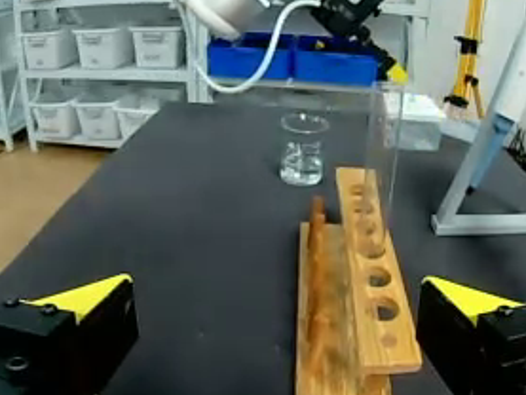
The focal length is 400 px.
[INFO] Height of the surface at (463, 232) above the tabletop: 0 mm
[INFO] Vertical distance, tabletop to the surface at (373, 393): 27 mm
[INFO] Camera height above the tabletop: 264 mm
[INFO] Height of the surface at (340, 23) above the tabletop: 201 mm
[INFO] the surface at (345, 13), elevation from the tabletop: 218 mm
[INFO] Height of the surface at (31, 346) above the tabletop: 206 mm
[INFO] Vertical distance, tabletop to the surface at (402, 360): 85 mm
